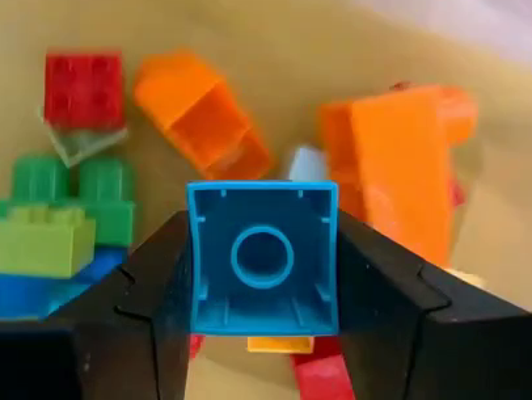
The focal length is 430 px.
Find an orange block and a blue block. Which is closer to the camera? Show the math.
Orange block: at (184, 97), depth ≈ 17.7 cm
Blue block: at (262, 223), depth ≈ 9.4 cm
Comparison: 9.4 < 17.7
Closer to the camera: blue block
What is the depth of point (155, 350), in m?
0.06
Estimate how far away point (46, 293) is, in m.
0.18
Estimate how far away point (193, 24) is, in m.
0.23
